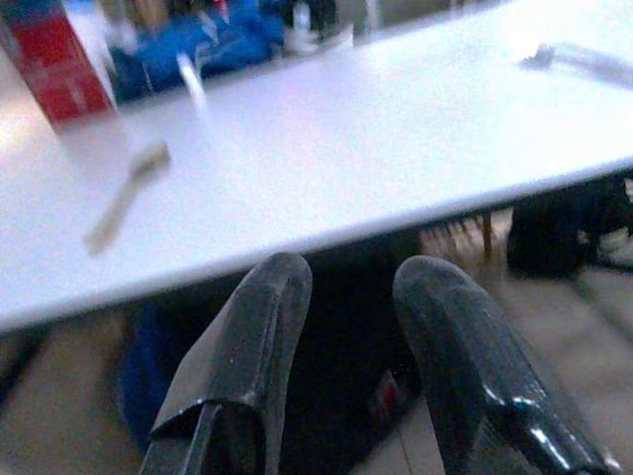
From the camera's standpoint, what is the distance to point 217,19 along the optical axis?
0.82m

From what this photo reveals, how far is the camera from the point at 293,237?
0.24 m

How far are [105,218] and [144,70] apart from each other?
618 millimetres

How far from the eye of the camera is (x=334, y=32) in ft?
2.79

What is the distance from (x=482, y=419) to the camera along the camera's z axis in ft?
0.19

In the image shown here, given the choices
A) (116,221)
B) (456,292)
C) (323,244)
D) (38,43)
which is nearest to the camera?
(456,292)

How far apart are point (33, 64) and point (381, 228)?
2.999 feet

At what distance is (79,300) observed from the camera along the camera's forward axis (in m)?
0.25

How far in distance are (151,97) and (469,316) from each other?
896 mm

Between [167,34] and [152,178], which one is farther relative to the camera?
[167,34]

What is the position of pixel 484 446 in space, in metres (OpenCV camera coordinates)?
(0.025, 0.031, 0.060)

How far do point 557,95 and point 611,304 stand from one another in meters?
0.80

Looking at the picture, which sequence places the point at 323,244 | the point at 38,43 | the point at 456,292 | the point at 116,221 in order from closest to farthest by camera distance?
the point at 456,292 → the point at 323,244 → the point at 116,221 → the point at 38,43

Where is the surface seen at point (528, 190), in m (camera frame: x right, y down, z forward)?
(0.123, -0.029, 0.236)

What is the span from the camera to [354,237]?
24.1 centimetres

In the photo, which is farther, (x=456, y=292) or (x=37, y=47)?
(x=37, y=47)

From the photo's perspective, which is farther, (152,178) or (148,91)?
(148,91)

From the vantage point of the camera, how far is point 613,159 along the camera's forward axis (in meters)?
0.23

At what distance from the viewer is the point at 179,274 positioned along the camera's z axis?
244 millimetres

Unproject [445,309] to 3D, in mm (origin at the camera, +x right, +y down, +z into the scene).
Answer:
(23, 13, 72)

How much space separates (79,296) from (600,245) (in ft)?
3.72

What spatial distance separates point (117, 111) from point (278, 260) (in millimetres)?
840

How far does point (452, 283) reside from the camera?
7.8 centimetres
